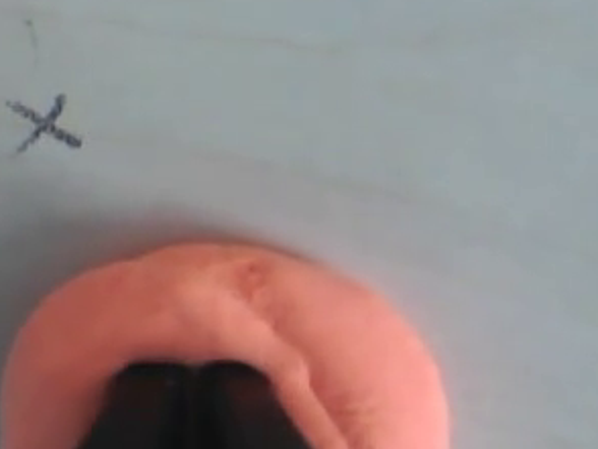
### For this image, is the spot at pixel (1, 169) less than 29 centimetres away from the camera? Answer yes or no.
Yes.

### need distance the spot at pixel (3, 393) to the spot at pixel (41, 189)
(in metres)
0.026 metres.

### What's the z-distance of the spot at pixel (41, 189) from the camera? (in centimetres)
12.1 centimetres.

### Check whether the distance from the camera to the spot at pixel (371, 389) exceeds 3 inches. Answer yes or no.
Yes.

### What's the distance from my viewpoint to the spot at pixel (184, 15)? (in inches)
4.5 inches.

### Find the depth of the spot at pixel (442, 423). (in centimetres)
12.1 centimetres.

